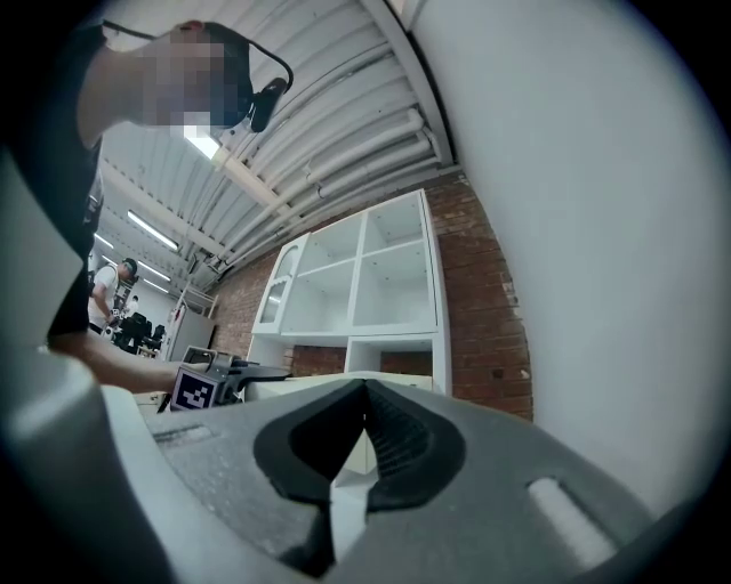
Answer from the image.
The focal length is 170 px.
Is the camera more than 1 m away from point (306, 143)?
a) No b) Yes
b
